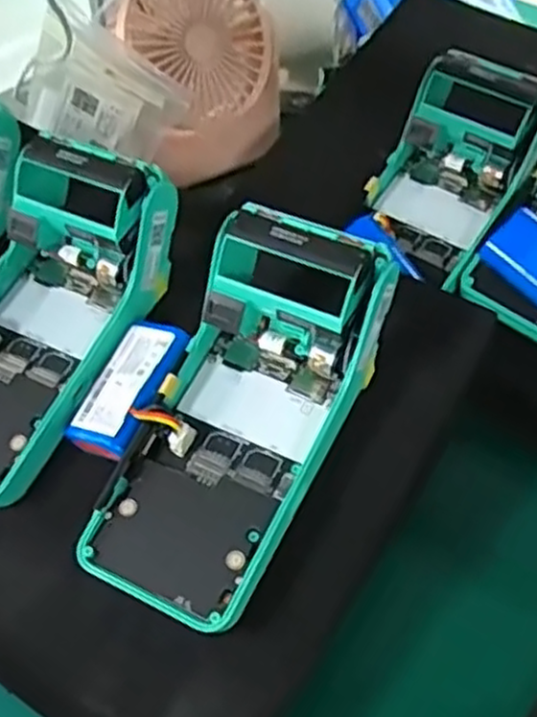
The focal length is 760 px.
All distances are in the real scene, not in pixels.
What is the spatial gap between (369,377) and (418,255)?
12.0 cm

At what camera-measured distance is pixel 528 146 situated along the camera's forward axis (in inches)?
17.07

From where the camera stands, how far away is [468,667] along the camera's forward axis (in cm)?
33.7

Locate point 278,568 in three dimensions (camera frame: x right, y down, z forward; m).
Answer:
(0.004, 0.088, 0.312)

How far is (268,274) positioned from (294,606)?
155 millimetres

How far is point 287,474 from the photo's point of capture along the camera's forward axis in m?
0.32

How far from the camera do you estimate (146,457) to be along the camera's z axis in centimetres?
32.7

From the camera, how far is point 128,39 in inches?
20.69

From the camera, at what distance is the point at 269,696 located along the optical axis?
303 millimetres

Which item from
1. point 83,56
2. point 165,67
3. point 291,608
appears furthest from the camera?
point 165,67

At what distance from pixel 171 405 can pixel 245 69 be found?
0.33 metres

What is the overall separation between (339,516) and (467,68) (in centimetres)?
26.9

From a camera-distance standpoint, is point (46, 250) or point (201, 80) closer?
point (46, 250)

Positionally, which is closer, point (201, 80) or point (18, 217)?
point (18, 217)

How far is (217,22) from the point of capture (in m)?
0.55

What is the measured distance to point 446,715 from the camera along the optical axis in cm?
32.5

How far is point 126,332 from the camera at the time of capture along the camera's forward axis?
361mm

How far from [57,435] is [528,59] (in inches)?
15.71

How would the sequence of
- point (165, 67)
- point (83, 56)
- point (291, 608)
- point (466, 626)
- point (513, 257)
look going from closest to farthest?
1. point (291, 608)
2. point (466, 626)
3. point (513, 257)
4. point (83, 56)
5. point (165, 67)

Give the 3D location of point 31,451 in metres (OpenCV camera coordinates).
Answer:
(-0.106, 0.041, 0.332)

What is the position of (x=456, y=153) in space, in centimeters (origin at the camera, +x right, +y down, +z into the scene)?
(10.9, -11.8, 45.5)

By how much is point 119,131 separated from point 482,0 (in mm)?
408

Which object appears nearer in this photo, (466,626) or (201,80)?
(466,626)
